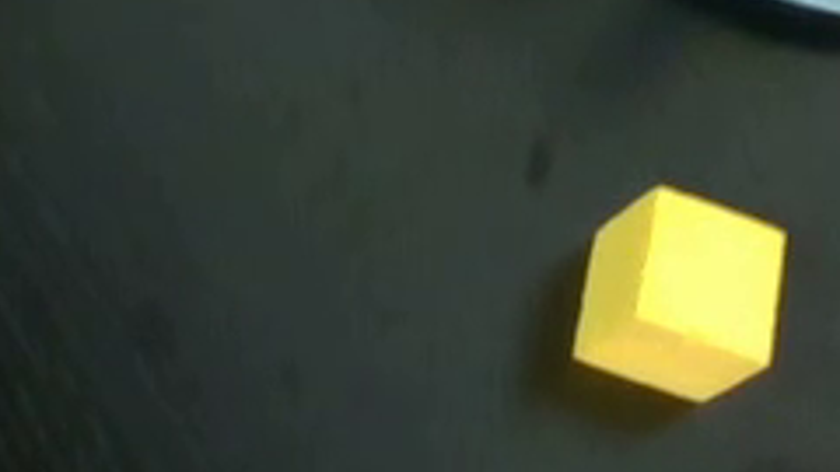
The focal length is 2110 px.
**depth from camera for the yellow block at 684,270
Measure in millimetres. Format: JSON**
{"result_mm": 475}

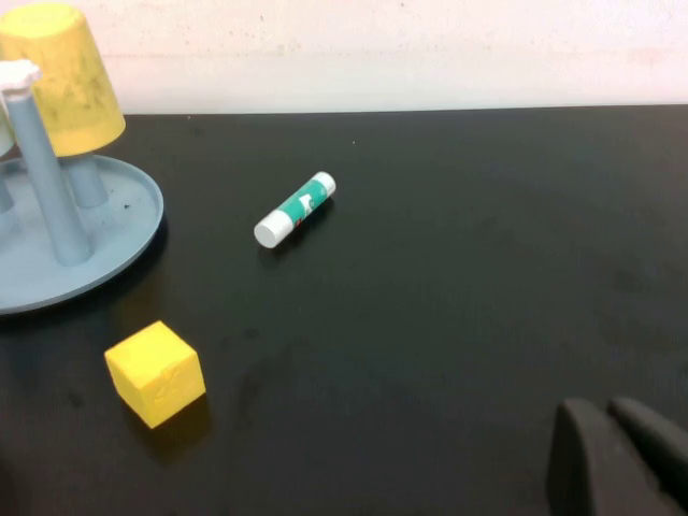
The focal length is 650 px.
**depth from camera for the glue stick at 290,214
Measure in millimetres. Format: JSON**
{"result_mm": 447}

